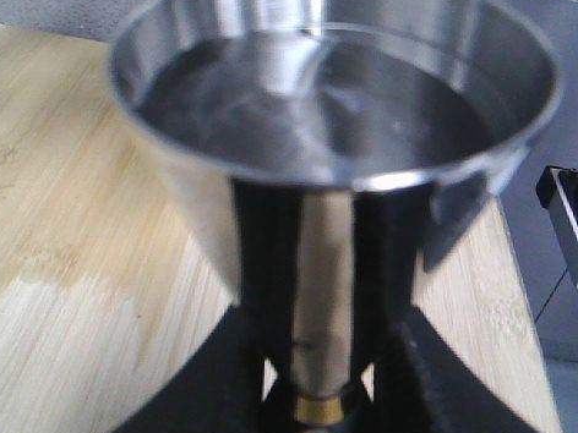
Between pixel (61,250) and pixel (210,398), which is nearer the lens?
(A) pixel (61,250)
(B) pixel (210,398)
B
Between pixel (341,20) and pixel (508,376), which is nearer the lens?
(A) pixel (341,20)
(B) pixel (508,376)
A
how far away is pixel (250,277) from the camera in this shot
(A) 6.9 centimeters
(B) 4.0 centimeters
A
How far does the camera sit from pixel (342,335)?
(A) 16.0 centimeters
(B) 32.1 centimeters
(C) 4.0 centimeters
(D) 8.0 centimeters
D
How far is pixel (415,377) from where the picture was taken?
(A) 35.5 centimeters
(B) 8.6 centimeters
(C) 17.5 centimeters
(D) 4.2 centimeters
B
Checking: how far is pixel (508,376) from pixel (341,20)?
(A) 14.6 centimeters
(B) 22.9 centimeters
A
